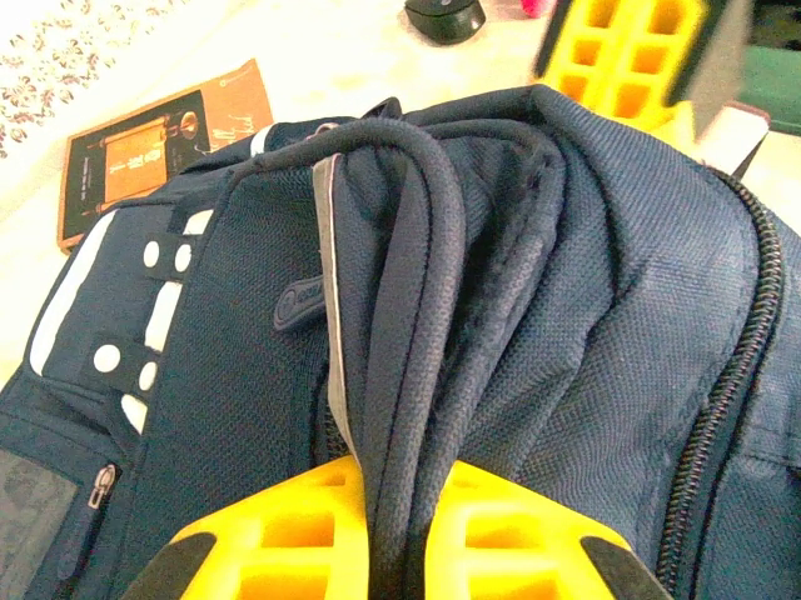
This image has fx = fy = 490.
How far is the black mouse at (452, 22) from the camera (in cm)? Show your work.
Physical size ≈ 7.0 cm
Edges: (412, 22), (483, 22)
Apparent size = 483 - 412 = 71 px
Depth = focal length × physical size / apparent size = 490 × 7.0 / 71 = 48.3 cm
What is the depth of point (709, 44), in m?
0.133
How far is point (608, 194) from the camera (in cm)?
8.7
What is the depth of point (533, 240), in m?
0.083
